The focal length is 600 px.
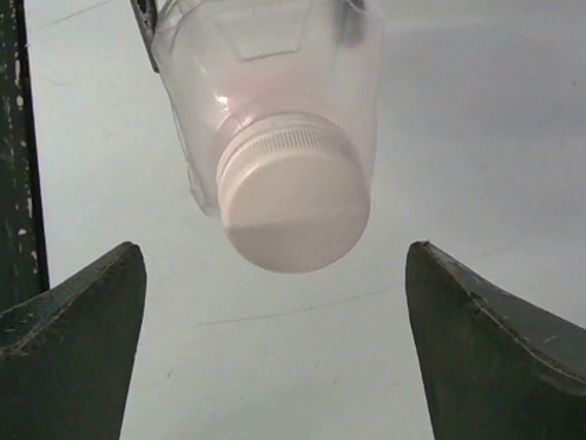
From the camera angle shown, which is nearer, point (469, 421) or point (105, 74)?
point (469, 421)

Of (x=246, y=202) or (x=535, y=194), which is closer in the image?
(x=246, y=202)

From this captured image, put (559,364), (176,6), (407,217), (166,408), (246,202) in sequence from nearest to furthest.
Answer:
(559,364), (246,202), (176,6), (166,408), (407,217)

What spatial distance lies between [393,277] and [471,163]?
118mm

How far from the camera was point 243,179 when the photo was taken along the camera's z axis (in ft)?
0.481

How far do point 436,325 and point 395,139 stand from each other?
371 mm

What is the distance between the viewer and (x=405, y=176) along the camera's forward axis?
47.2cm

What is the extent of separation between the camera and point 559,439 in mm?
68

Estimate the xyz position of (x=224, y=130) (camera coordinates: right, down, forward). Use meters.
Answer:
(-0.019, -0.024, 0.161)

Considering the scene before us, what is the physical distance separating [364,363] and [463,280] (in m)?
0.336

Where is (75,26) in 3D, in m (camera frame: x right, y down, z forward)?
(-0.164, -0.145, 0.435)

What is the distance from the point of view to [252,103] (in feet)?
0.521

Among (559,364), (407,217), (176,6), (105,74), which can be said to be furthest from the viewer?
(407,217)

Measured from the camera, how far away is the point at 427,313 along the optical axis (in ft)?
0.416

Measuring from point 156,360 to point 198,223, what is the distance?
0.098m

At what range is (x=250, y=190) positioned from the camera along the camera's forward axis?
148mm

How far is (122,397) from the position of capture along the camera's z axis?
13.0 centimetres

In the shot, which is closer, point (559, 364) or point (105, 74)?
point (559, 364)

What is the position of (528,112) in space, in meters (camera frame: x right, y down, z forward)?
(0.201, -0.092, 0.508)

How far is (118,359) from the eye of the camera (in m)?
0.126

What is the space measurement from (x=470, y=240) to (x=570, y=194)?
103 mm

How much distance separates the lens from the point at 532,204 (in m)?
0.492

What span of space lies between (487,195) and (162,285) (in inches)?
10.44
